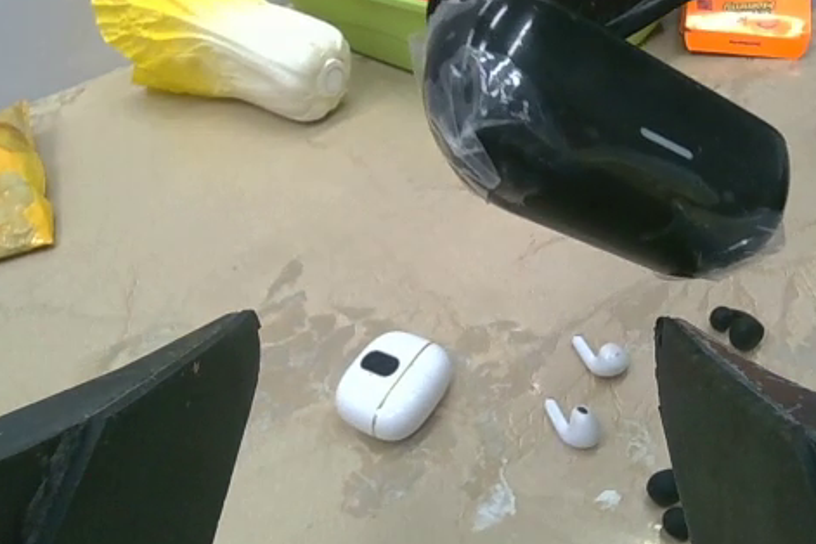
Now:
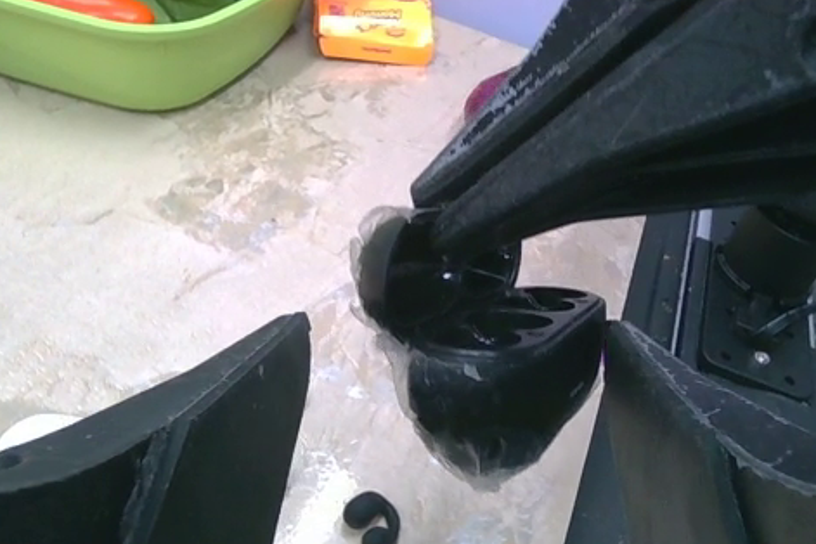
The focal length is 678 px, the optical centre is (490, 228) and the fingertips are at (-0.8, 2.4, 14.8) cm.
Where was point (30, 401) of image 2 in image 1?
[396, 323]
